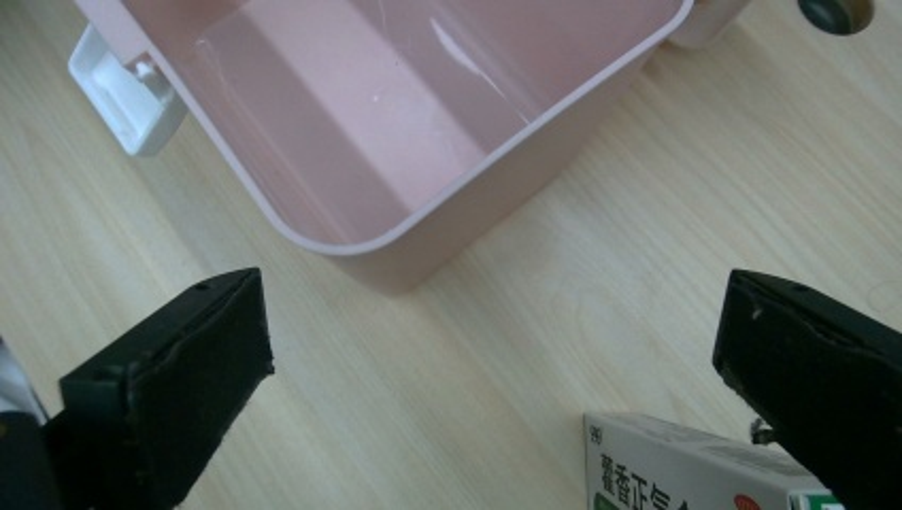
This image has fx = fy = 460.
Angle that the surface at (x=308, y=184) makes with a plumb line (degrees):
87 deg
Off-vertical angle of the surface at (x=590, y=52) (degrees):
2 deg
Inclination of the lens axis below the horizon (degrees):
78 deg
